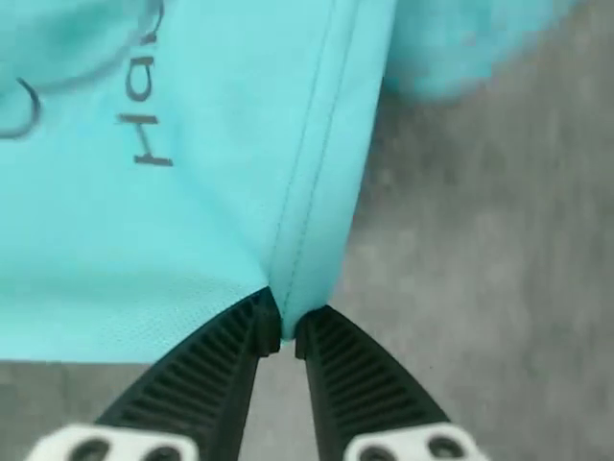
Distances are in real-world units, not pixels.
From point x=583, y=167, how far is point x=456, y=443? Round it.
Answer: 14 cm.
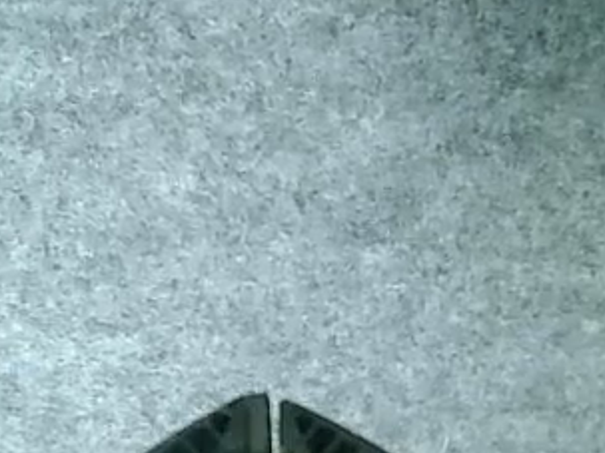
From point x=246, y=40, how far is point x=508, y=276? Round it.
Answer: 8 cm.
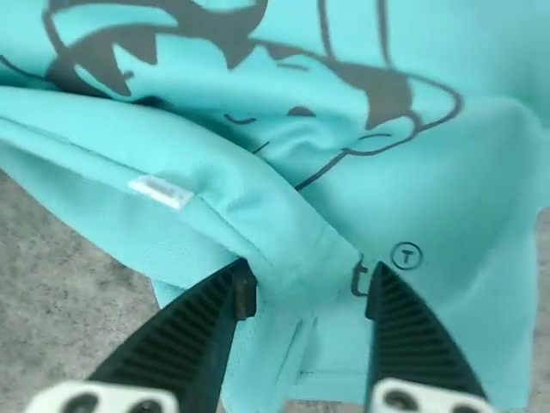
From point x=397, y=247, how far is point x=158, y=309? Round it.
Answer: 10 cm.
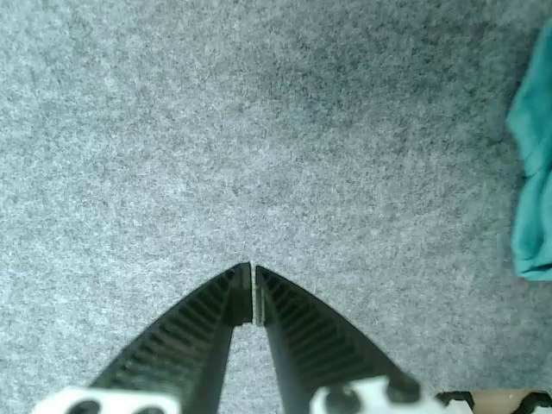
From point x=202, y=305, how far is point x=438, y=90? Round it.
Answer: 14 cm.
